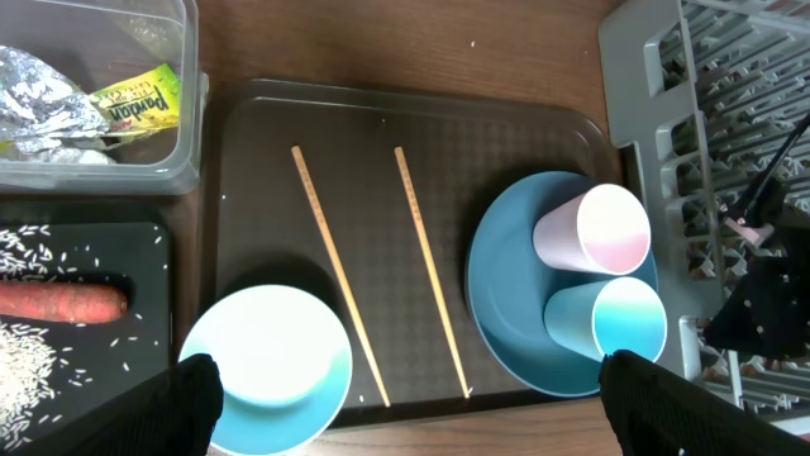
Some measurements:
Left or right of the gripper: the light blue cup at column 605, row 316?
right

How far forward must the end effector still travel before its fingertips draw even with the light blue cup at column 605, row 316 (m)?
roughly 0.228 m

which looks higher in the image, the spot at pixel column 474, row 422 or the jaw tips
the jaw tips

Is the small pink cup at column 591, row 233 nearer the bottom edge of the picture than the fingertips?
no

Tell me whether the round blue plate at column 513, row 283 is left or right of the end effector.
right

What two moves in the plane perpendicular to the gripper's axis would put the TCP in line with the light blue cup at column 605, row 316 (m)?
right: 0.179 m; down: 0.162 m

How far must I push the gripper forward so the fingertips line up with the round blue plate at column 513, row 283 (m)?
roughly 0.267 m

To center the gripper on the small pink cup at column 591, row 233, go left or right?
right

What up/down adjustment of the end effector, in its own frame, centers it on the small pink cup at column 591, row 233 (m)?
down: 0.092 m

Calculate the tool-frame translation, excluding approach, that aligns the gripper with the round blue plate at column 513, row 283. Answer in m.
right: 0.103 m; down: 0.152 m

